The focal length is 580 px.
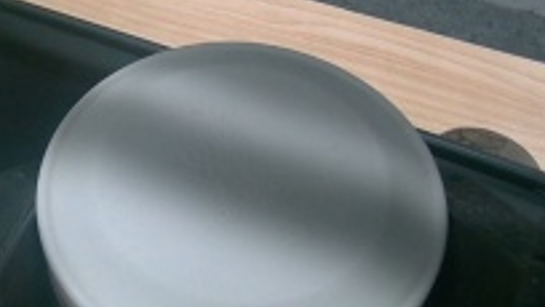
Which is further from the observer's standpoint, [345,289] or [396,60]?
[396,60]

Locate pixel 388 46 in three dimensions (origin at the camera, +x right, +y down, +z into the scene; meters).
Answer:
(0.068, -0.064, 0.367)

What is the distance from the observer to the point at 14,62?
315 millimetres

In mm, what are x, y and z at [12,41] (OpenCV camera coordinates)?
(-154, -67, 325)

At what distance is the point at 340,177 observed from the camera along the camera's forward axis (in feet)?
0.259

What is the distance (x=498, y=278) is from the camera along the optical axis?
0.079 metres

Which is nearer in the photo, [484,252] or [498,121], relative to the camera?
[484,252]

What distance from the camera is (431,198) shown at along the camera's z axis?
0.079 meters

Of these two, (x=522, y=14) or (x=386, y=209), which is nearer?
(x=386, y=209)

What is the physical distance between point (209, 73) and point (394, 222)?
1.34 inches

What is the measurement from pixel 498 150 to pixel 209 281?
27.4cm

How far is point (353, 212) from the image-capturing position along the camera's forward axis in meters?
0.076

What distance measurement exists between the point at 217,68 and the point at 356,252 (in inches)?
1.37

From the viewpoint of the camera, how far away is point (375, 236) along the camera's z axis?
2.93 inches

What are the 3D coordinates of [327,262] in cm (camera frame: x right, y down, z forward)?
(0.6, 1.3, 7.1)

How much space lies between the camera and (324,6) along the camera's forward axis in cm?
38.6

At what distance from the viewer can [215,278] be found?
0.222 feet

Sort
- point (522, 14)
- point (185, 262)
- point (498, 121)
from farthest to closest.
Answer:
point (522, 14) → point (498, 121) → point (185, 262)

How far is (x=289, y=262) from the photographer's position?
7.0cm

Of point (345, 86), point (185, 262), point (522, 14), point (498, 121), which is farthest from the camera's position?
point (522, 14)

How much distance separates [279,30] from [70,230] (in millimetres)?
310

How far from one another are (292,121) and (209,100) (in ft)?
0.040

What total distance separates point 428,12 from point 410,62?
3.893ft
